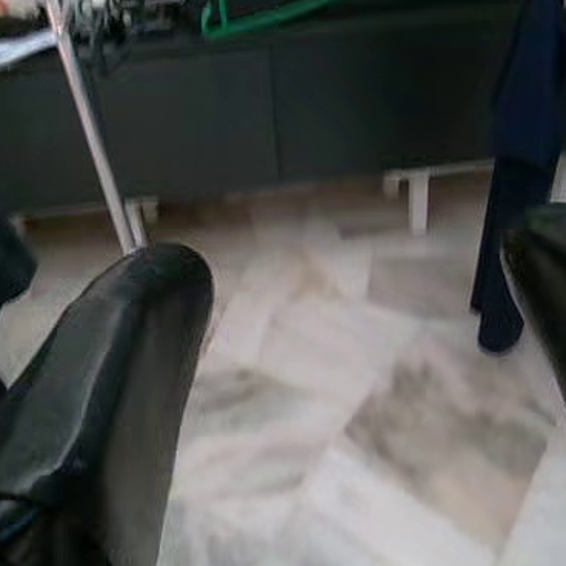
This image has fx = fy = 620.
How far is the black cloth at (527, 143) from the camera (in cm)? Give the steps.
Physical span ≈ 8.2 cm
Edge pixels: (495, 139), (560, 147)
Span in pixels = √((560 - 495)² + (147 - 139)²) = 65 px
Depth = focal length · physical span / span in pixels = 620 · 8.2 / 65 = 78.2 cm
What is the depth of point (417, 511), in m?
0.862
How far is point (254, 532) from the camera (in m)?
0.866
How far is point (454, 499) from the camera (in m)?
0.870
